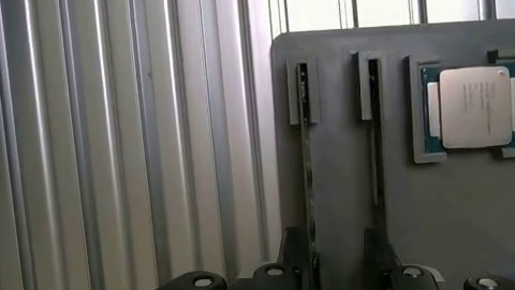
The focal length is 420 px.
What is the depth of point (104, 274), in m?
0.25
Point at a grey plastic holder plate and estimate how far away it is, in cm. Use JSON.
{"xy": [475, 212], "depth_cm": 23.7}
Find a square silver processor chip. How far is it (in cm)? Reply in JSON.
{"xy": [475, 96], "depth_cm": 22.0}
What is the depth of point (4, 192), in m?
0.25
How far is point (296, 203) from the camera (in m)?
0.24
